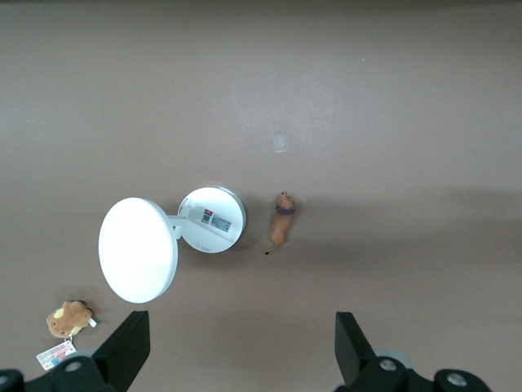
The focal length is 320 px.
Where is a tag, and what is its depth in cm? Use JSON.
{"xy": [55, 354], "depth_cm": 65.0}
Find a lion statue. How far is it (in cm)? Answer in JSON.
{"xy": [282, 225], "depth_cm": 52.2}
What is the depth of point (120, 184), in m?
0.589
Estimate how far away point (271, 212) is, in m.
0.573
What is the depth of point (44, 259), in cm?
62.6
